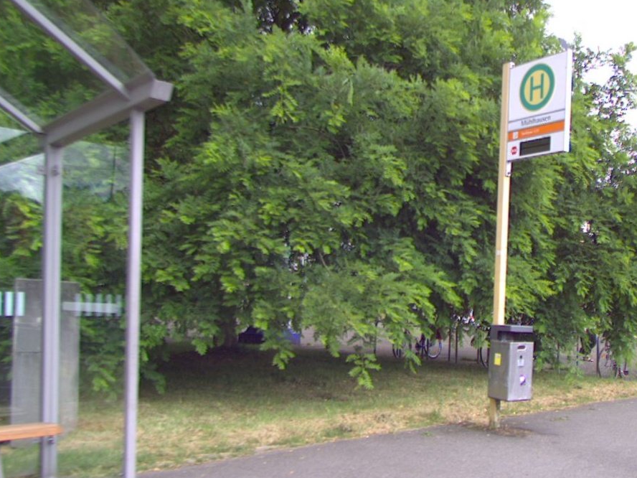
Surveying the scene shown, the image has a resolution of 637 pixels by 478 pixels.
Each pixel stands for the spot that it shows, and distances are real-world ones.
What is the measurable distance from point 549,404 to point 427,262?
2216 mm

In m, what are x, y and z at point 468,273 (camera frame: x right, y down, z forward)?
(1.83, 0.41, 8.54)

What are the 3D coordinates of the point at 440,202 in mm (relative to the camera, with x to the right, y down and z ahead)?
(1420, -404, 8236)

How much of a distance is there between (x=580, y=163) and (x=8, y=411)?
751cm

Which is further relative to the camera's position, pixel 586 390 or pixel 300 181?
pixel 586 390

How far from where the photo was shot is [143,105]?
394cm

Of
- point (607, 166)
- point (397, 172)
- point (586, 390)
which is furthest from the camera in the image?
point (607, 166)

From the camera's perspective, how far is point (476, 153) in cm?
788

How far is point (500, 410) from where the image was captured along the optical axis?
25.4 feet

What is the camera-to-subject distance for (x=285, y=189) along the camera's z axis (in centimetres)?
740

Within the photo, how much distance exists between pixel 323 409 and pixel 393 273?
1.57m

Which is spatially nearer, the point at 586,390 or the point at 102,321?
the point at 102,321

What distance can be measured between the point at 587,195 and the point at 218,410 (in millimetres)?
6246

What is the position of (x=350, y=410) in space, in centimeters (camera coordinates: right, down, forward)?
(33, 169, 719)

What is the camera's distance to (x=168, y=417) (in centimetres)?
717

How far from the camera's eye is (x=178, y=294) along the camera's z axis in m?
7.98

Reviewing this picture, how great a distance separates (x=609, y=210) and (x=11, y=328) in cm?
812

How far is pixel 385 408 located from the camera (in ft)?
23.8

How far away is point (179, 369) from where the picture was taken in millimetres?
11557

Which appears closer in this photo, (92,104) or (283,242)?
(92,104)

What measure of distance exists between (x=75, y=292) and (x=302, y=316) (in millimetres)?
2400

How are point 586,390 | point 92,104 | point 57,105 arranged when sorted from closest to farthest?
point 92,104, point 57,105, point 586,390

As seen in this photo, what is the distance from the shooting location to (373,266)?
788cm
